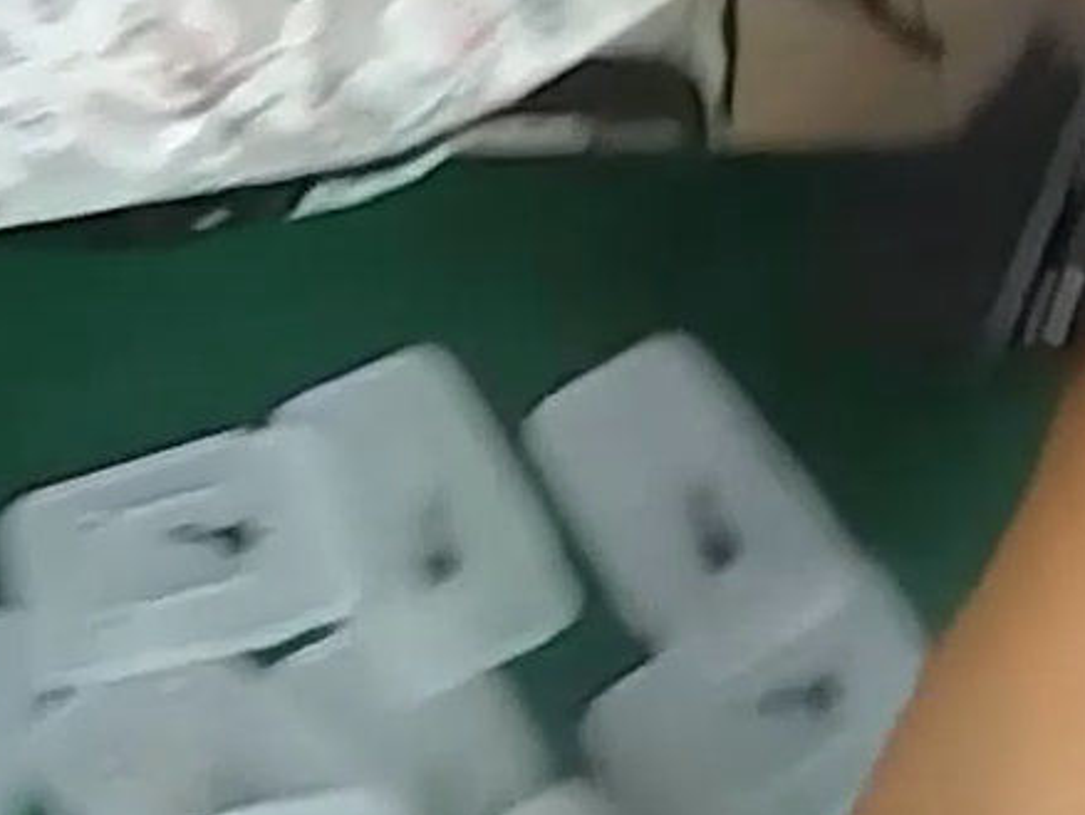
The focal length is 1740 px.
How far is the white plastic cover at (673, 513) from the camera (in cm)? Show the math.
Edge pixels: (598, 365), (779, 639)
True size: about 7.1 cm
Size in the image = sqrt((779 - 598)^2 + (639 - 365)^2) = 328 px
Depth = focal length * true size / size in the image = 1740 * 7.1 / 328 = 37.7 cm
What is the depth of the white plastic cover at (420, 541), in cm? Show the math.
Edge pixels: (354, 370), (495, 670)
True size: about 7.0 cm
Size in the image = sqrt((495 - 354)^2 + (670 - 370)^2) = 331 px
Depth = focal length * true size / size in the image = 1740 * 7.0 / 331 = 36.8 cm
